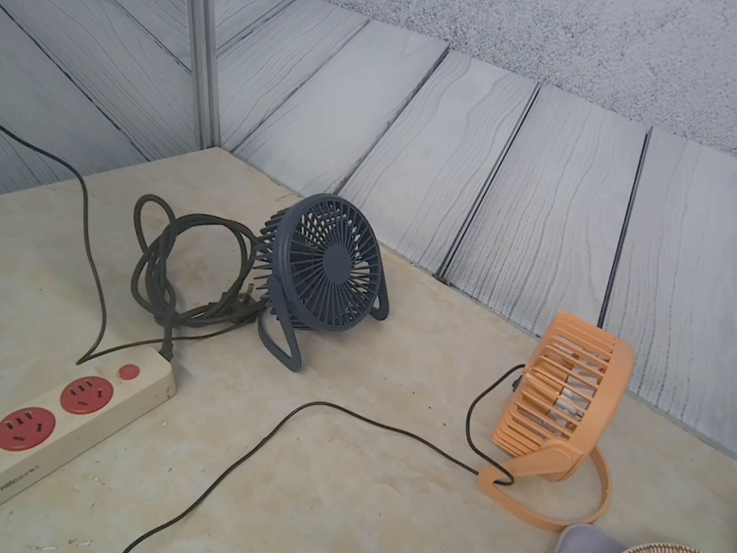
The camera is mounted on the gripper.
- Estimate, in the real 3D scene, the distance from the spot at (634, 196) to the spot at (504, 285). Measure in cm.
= 17.3
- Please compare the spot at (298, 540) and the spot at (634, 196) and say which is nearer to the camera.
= spot at (298, 540)
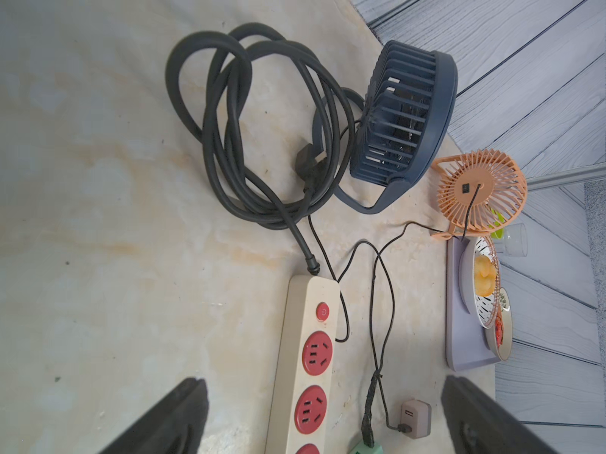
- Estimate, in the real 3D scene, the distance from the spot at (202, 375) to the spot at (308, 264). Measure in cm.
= 12.2
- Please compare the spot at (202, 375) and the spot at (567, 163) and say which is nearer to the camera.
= spot at (202, 375)
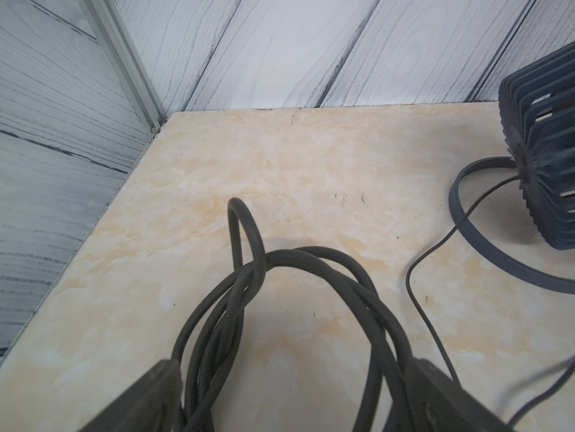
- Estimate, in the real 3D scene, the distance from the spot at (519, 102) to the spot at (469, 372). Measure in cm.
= 15.8
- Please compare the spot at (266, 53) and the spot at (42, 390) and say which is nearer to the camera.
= spot at (42, 390)
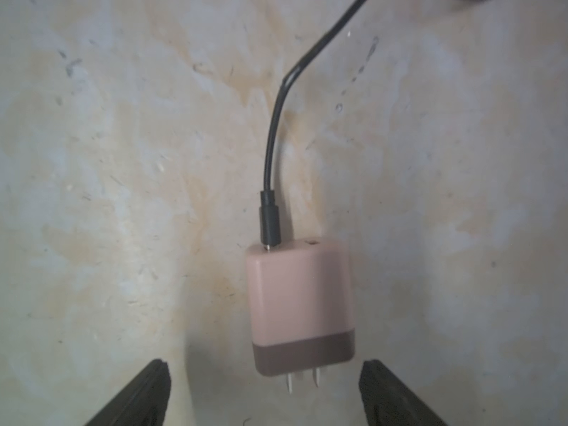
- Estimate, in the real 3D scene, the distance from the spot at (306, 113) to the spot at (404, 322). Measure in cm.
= 10.8
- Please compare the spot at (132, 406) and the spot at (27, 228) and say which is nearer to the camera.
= spot at (132, 406)
